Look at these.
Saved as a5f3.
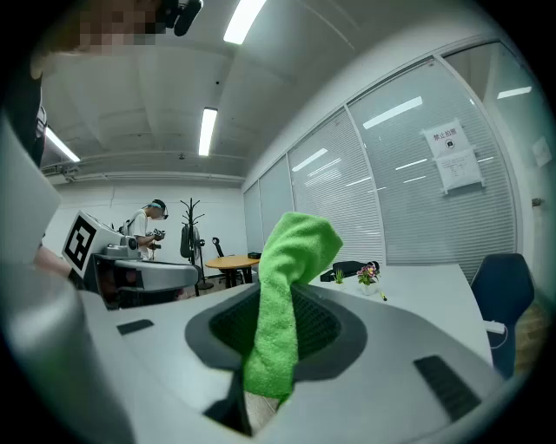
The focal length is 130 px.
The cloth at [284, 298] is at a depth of 0.1 meters.
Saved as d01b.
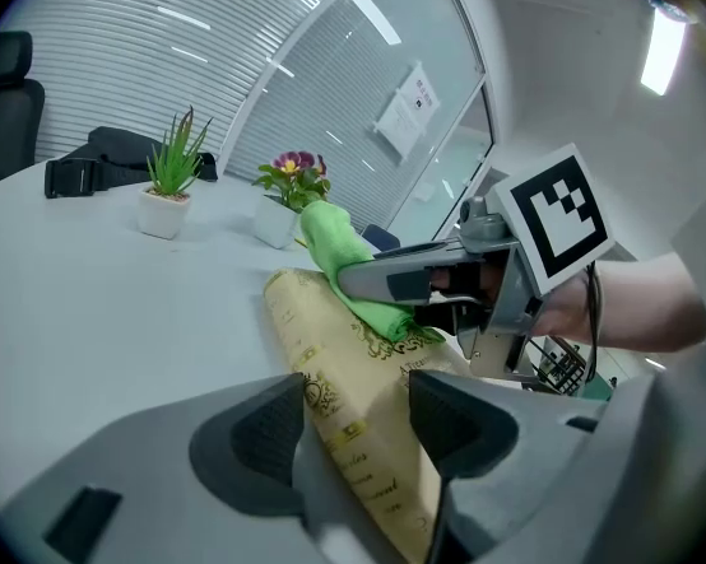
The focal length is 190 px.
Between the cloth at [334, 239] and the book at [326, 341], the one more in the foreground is the book.
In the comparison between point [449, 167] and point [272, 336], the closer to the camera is point [272, 336].
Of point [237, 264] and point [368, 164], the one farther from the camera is point [368, 164].
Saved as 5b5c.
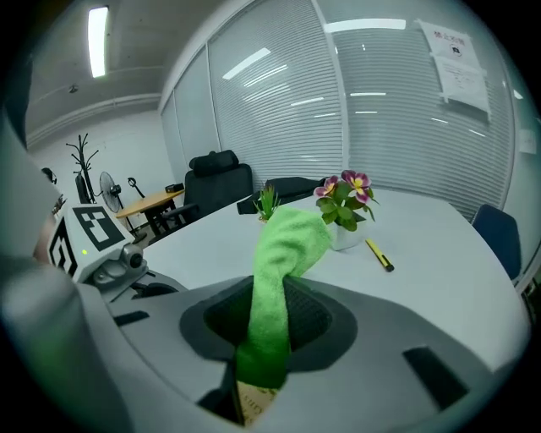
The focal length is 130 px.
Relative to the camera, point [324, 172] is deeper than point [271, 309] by 0.6 meters.
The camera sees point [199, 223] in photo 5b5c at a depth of 0.4 meters.
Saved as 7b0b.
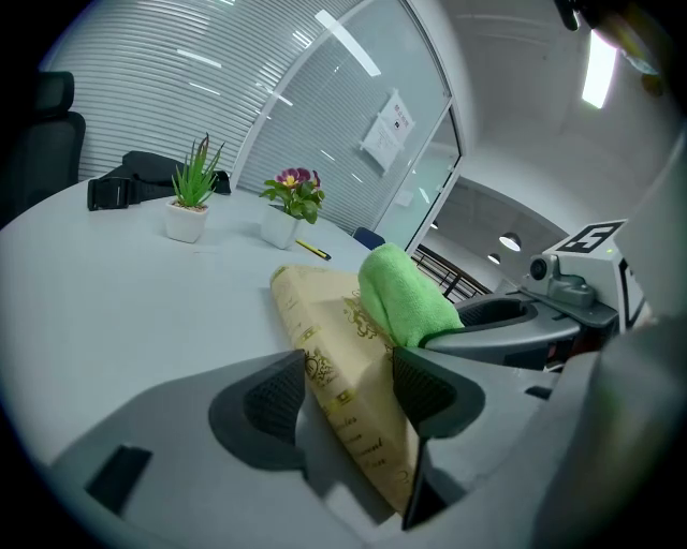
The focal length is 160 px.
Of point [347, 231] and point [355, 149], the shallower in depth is point [355, 149].
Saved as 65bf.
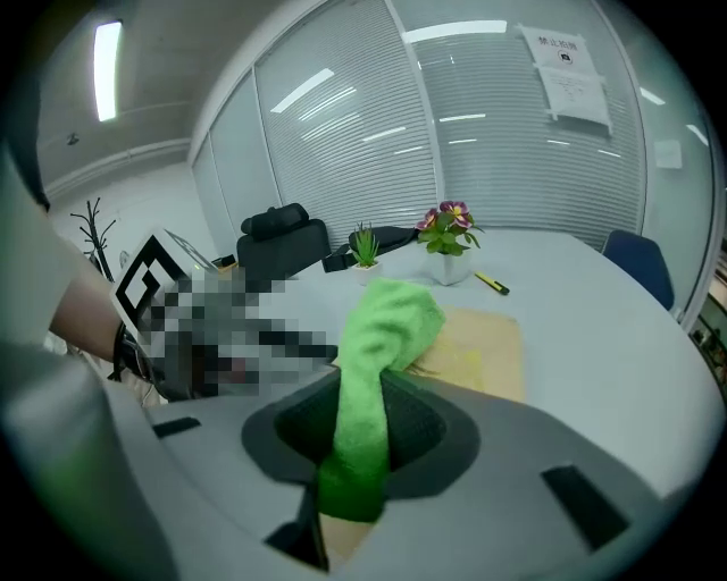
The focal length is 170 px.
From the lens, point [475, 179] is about 0.6 meters away.
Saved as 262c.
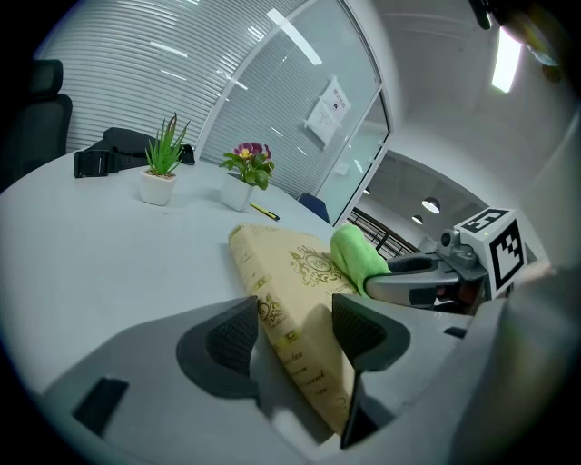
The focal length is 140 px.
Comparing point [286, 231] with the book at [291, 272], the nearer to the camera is the book at [291, 272].
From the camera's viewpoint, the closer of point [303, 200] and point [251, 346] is point [251, 346].
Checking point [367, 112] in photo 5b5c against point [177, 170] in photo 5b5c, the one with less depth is point [367, 112] in photo 5b5c.
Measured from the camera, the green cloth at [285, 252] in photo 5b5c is 0.1 meters away.
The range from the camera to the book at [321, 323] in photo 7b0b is 0.1 meters.
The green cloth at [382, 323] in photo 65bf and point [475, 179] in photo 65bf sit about 0.8 meters from each other.
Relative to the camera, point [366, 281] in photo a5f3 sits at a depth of 0.5 meters.
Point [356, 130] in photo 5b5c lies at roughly 0.5 meters from the camera.
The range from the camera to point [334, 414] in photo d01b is 0.1 meters.
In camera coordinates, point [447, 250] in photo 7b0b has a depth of 3.4 meters.
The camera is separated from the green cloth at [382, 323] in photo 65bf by 0.1 meters.
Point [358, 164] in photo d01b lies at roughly 0.9 meters from the camera.
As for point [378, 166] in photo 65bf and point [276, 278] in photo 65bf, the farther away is point [276, 278] in photo 65bf.
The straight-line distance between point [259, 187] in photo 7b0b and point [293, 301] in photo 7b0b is 0.8 meters.
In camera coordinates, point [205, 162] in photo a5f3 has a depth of 3.3 meters.
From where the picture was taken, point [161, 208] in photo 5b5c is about 1.1 meters away.
